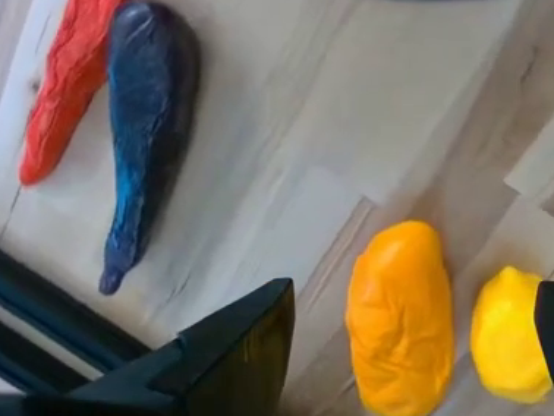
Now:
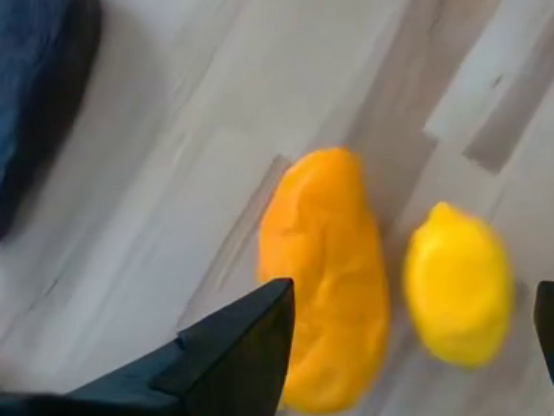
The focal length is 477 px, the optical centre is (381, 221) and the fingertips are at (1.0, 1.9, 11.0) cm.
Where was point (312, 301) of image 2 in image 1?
[390, 356]
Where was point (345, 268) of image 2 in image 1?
[420, 334]
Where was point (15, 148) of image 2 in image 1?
[144, 198]
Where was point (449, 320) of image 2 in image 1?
[506, 378]
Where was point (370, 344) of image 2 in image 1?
[437, 386]
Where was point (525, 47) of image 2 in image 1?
out of view
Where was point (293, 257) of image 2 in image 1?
[375, 326]
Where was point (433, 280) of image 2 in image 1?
[496, 344]
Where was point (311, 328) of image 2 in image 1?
[389, 372]
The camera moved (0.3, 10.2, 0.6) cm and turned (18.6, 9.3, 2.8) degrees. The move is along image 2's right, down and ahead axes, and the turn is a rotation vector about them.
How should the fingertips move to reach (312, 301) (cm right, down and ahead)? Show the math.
Match in image 1: (390, 356)
Lens distortion: small
With the camera's turn undone = (390, 356) rotated by (-18.6, -9.3, -2.8) degrees = (318, 552)
Disparity in y = 552 − 301 = 251 px
Pixels from centre = 552 − 221 = 331 px
Depth = (focal length × move down − pixels from centre × move ahead) / disparity = (477 × 10.2 − 331 × 0.6) / 251 = (4865.4 − 198.6) / 251 = 4666.8 / 251 = 18.6 cm
Right of the camera = (x − centre x) × depth / focal length = (312 − 381) × 18.6 / 477 = -2.7 cm
Down from the camera = (y − centre y) × depth / focal length = (301 − 221) × 18.6 / 477 = 3.1 cm
From the fingertips = (right, down, depth) − fingertips = (-2.7, 3.1, 18.6) − (1.0, 1.9, 11.0) = (-3.7, 1.2, 7.6) cm
Between the fingers? no
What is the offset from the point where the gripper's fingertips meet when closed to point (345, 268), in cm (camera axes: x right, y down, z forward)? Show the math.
Match in image 1: (420, 334)
Lens distortion: small
With the camera's turn undone = (420, 334) rotated by (-18.6, -9.3, -2.8) degrees = (352, 518)
Disparity in y = 518 − 268 = 250 px
Pixels from centre = 518 − 221 = 297 px
Depth = (focal length × move down − pixels from centre × move ahead) / disparity = (477 × 10.2 − 297 × 0.6) / 250 = (4865.4 − 178.2) / 250 = 4687.2 / 250 = 18.7 cm
Right of the camera = (x − centre x) × depth / focal length = (345 − 381) × 18.7 / 477 = -1.4 cm
Down from the camera = (y − centre y) × depth / focal length = (268 − 221) × 18.7 / 477 = 1.8 cm
From the fingertips = (right, down, depth) − fingertips = (-1.4, 1.8, 18.7) − (1.0, 1.9, 11.0) = (-2.4, -0.1, 7.7) cm
Between the fingers? no
